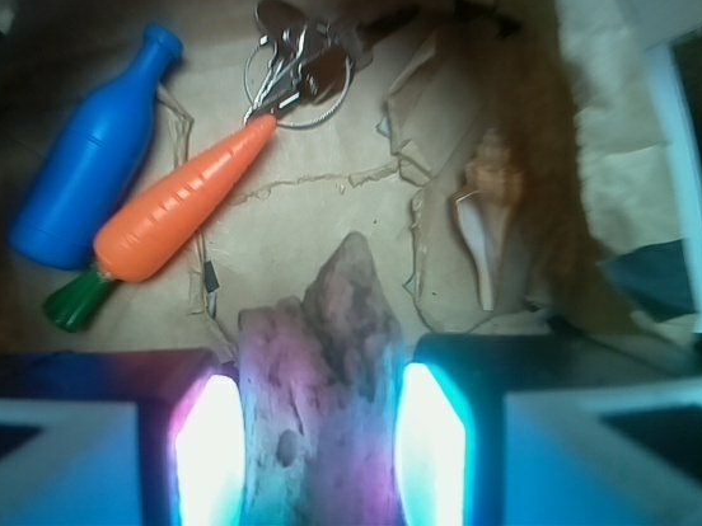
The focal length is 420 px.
Question: To slide the orange carrot toward the seashell, which way should I push it, left or right, from the camera's view? Return JSON.
Answer: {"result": "right"}

Question: Were the orange carrot swapped with the seashell, would the orange carrot move toward the left side of the frame? Return JSON.
Answer: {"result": "no"}

